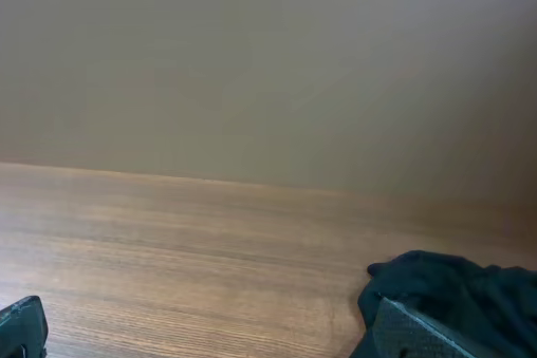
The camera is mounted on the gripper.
How far away from the fingertips is the black garment at <495, 302>?
304 millimeters.
